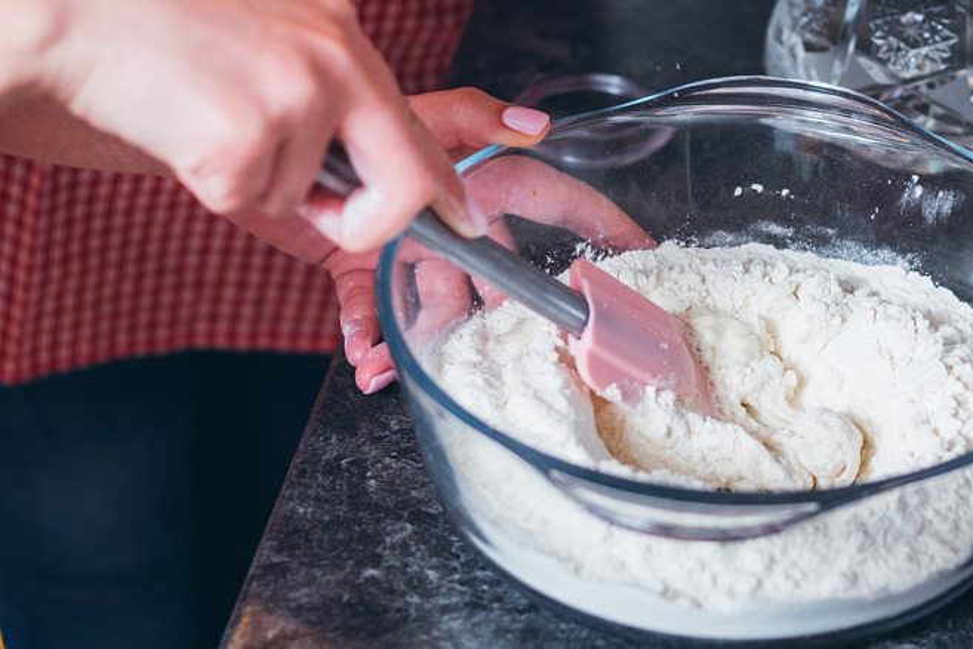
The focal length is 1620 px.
[INFO] farther from lens, the gray spatula handle or pixel <727, 55>: pixel <727, 55>
[INFO] distance camera to the pile of flour: 59.5 centimeters
[INFO] true distance the silicone spatula at <575, 308> to the pile of flour at <766, 425>: 9.0 centimeters
